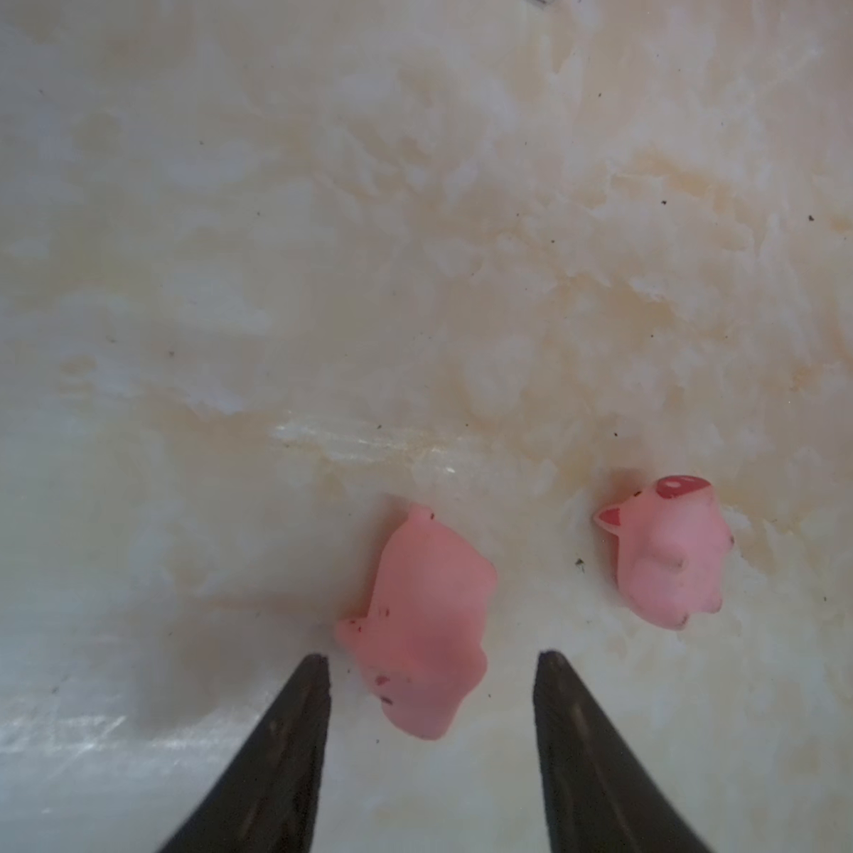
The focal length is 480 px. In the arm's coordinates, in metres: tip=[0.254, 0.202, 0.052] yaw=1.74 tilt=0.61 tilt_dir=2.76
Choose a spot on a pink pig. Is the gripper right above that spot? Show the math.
Pink pig: pixel (412, 644)
Going straight down, the gripper lands at: (391, 630)
Gap right in the image: about 0.005 m
Gap up in the image: about -0.003 m
Image right, in the arm's axes = (cos(yaw), sin(yaw)) = (cos(1.74), sin(1.74)) = (-0.168, 0.986)
Image up, in the arm's axes = (-sin(yaw), cos(yaw)) = (-0.986, -0.168)
Move = gap right * image right + gap up * image up = 0.005 * (-0.168, 0.986) + (-0.003) * (-0.986, -0.168) = (0.002, 0.005) m
Goal = tip + move = (0.254, 0.202) + (0.002, 0.005) = (0.256, 0.207) m
Length of the move = sqrt(0.002^2 + 0.005^2) = 0.005 m
Lined up (within 0.02 m)? 0.005 < 0.02, so yes
